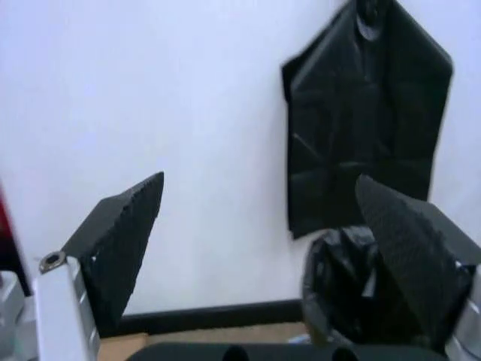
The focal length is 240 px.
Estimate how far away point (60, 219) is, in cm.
53.2
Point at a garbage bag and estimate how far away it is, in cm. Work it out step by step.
Location: (366, 88)
Opposite edges: (287, 120), (442, 114)
Size in the image = √((442 - 287)² + (120 - 114)²) = 155 px
Real size ≈ 30.1 cm
Distance from the camera = focal length × real size / size in the image = 240 × 30.1 / 155 = 46.6 cm
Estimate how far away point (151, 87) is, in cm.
47.1
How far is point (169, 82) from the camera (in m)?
0.470
